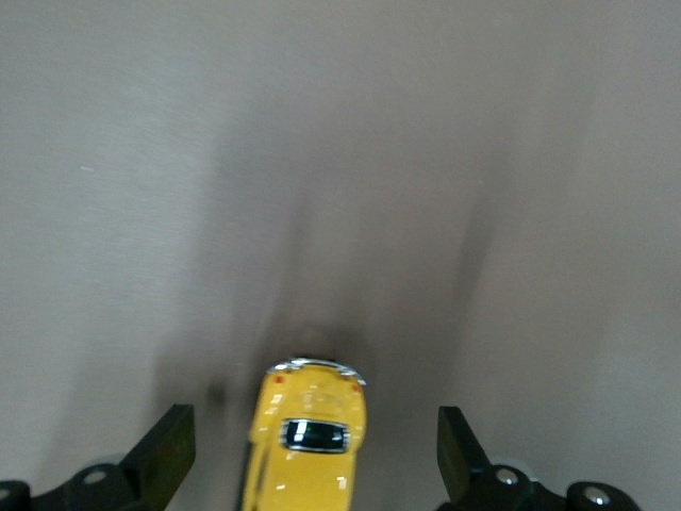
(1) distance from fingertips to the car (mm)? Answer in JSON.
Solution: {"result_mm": 10}
